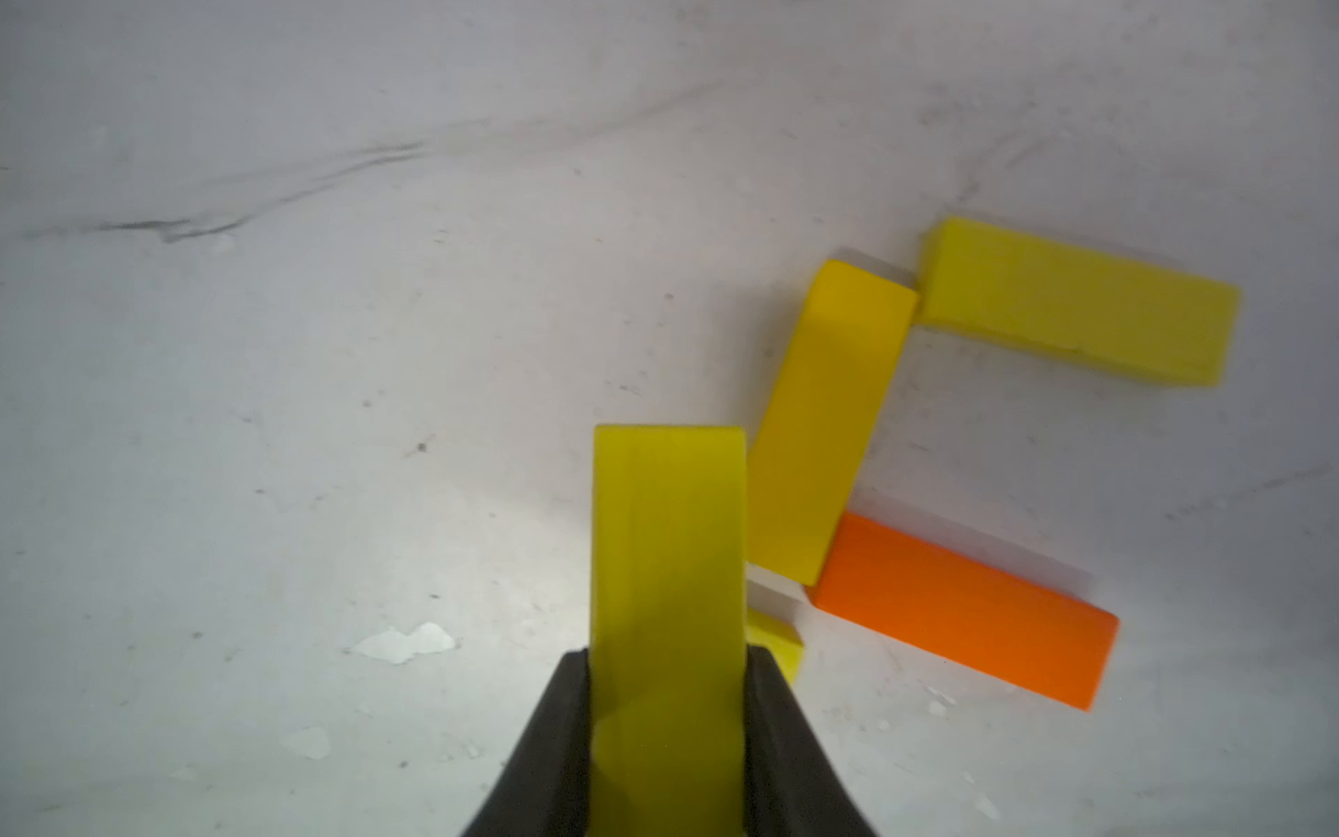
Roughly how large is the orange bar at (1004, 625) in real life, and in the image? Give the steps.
Physical size ≈ 8.8 cm
Edge pixels: (827, 558), (1105, 664)
Apparent size = sqrt((1105 - 827)^2 + (664 - 558)^2) = 298 px
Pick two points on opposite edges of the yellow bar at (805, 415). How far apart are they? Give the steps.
Physical size ≈ 3.2 cm
Edge pixels: (768, 402), (869, 439)
Apparent size = sqrt((869 - 768)^2 + (439 - 402)^2) = 108 px
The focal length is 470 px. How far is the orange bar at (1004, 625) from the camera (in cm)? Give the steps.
Distance = focal length * physical size / apparent size = 470 * 8.8 / 298 = 13.9 cm
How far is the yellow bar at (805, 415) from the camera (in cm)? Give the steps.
Distance = focal length * physical size / apparent size = 470 * 3.2 / 108 = 13.9 cm
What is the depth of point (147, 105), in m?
0.165
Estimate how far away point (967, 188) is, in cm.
15.8
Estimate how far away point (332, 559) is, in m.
0.162
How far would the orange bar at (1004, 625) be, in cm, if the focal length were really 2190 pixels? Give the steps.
Distance = focal length * physical size / apparent size = 2190 * 8.8 / 298 = 64.7 cm
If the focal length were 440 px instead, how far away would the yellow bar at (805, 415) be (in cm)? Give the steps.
Distance = focal length * physical size / apparent size = 440 * 3.2 / 108 = 13.0 cm
